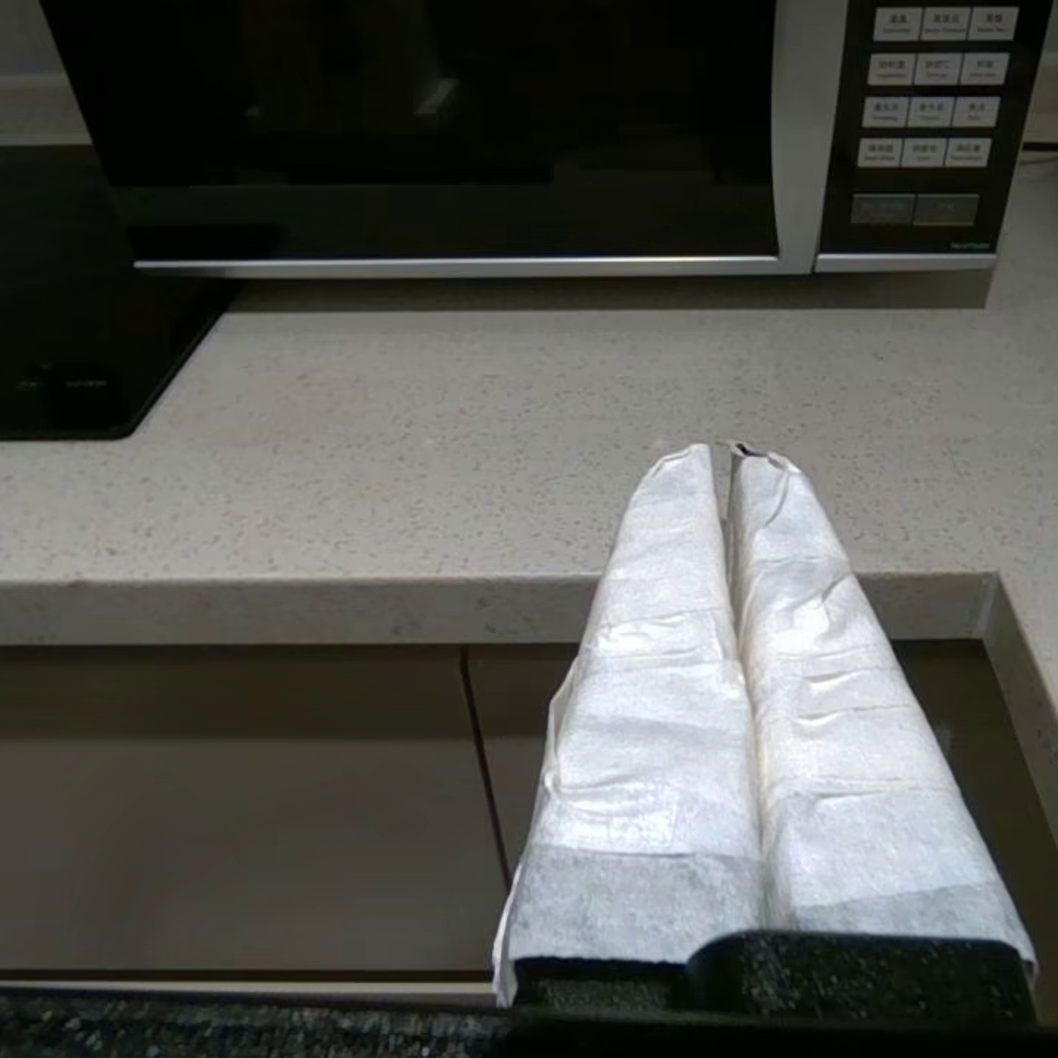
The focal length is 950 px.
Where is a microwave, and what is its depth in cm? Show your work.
Location: (507, 134)
Edges: (91, 139), (1020, 139)
Span in the image = 1020 - 91 = 929 px
Physical span ~ 48.1 cm
Depth = focal length * physical span / span in the image = 950 * 48.1 / 929 = 49.2 cm
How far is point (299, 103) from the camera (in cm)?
48.1
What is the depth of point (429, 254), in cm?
52.8
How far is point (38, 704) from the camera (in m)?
0.470
